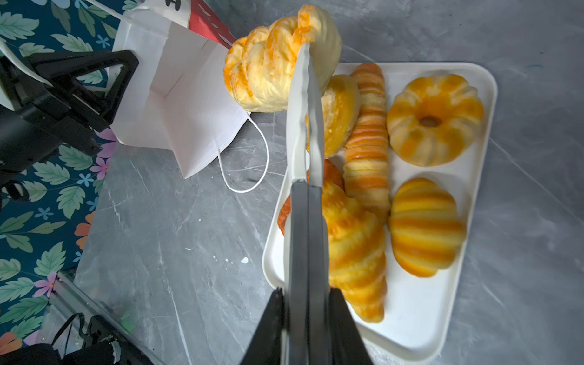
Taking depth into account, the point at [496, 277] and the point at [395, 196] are 11.5 cm apart.
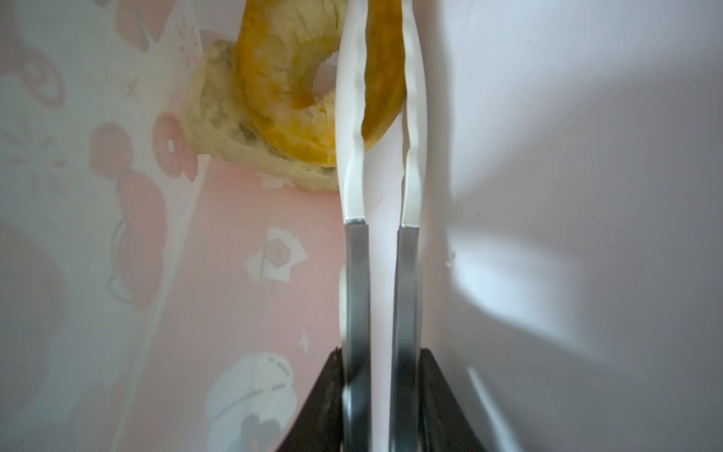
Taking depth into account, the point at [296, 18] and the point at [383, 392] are 17.3 cm apart.
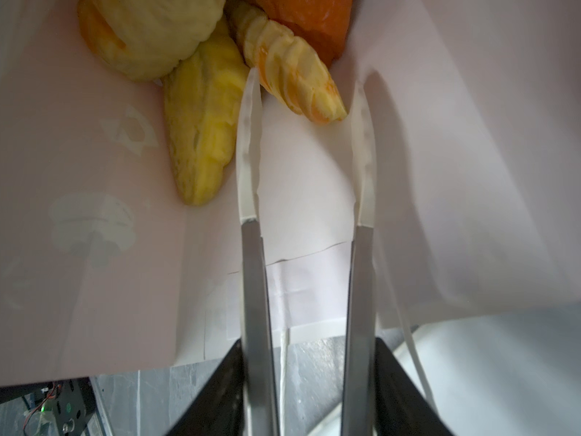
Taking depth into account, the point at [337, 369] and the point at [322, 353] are 1.3 cm apart.
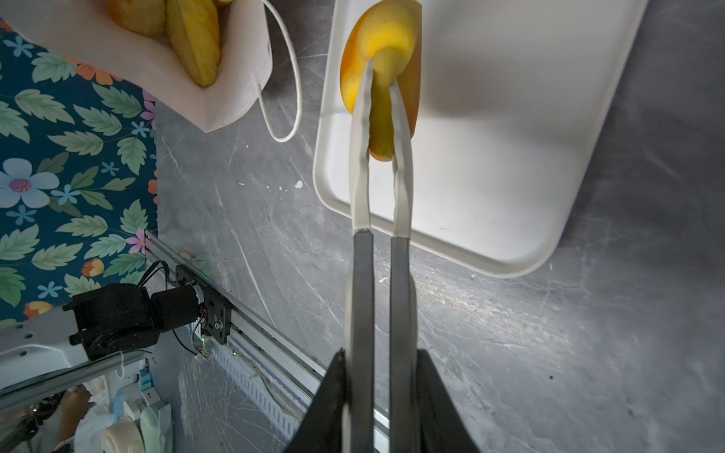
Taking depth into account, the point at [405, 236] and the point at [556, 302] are 14.2 cm apart.
